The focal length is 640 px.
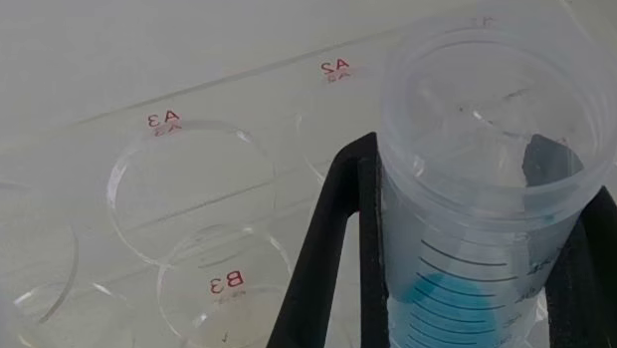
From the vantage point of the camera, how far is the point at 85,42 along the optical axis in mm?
222

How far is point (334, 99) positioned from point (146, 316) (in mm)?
89

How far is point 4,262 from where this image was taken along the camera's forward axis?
0.189m

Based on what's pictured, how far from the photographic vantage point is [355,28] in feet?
0.757

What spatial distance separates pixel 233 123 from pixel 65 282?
0.220 ft

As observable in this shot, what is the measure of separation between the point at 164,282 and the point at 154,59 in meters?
0.076

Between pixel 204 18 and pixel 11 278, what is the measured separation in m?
0.102

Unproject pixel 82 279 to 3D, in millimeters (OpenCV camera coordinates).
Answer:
(-61, 29, 187)

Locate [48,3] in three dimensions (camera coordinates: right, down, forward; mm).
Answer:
(-85, -57, 228)

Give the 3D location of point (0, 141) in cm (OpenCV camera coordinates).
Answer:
(-9.0, -1.0, 20.6)

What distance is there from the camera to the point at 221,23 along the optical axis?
22.8 cm

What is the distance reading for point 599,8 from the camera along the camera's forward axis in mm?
241

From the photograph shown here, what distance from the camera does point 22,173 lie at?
7.92 inches

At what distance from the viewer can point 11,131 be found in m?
0.208

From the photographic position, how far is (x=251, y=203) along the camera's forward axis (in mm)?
199

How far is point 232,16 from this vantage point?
0.754ft

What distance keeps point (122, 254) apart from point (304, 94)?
7.5 cm

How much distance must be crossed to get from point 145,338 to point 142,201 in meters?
0.040
